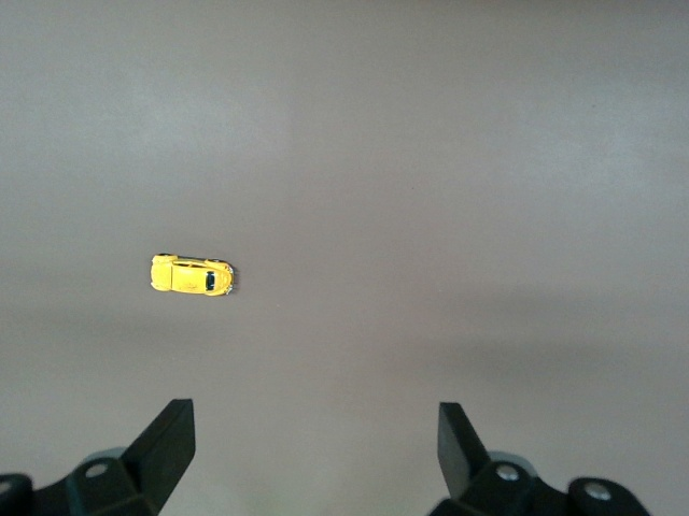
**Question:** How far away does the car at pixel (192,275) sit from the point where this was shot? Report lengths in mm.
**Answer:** 526 mm

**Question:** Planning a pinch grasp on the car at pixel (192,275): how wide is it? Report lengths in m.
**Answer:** 0.04 m

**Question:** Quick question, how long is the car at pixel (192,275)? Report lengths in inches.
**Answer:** 4 in

